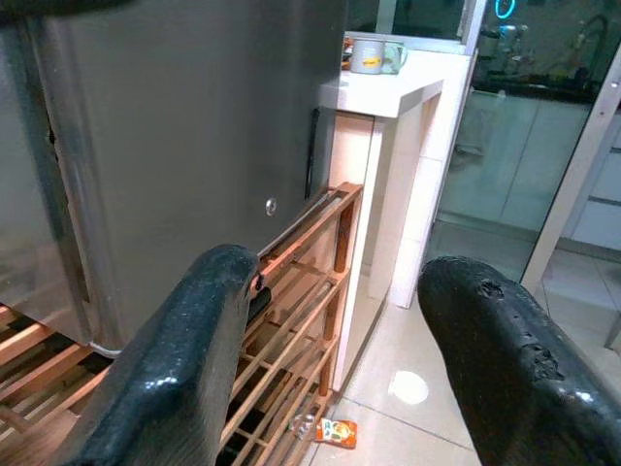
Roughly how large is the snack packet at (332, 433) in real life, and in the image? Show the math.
True size ≈ 9.0 cm
Edge pixels: (317, 432), (356, 435)
Size in the image = √((356 - 317)² + (435 - 432)²) = 39 px
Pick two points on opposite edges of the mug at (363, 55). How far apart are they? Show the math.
True size ≈ 7.5 cm
Edge pixels: (352, 54), (383, 58)
Size in the image = √((383 - 352)² + (58 - 54)²) = 31 px
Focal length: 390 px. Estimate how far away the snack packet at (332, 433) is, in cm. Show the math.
Distance = focal length · true size / size in the image = 390 · 9.0 / 39 = 90.0 cm
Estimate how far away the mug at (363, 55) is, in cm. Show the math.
Distance = focal length · true size / size in the image = 390 · 7.5 / 31 = 94.4 cm
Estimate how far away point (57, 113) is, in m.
0.22
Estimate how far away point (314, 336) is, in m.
0.79
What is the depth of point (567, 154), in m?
1.11
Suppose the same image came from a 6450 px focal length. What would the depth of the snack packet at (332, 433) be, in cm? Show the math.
Distance = focal length · true size / size in the image = 6450 · 9.0 / 39 = 1488.5 cm
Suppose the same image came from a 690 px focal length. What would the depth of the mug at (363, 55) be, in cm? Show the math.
Distance = focal length · true size / size in the image = 690 · 7.5 / 31 = 166.9 cm
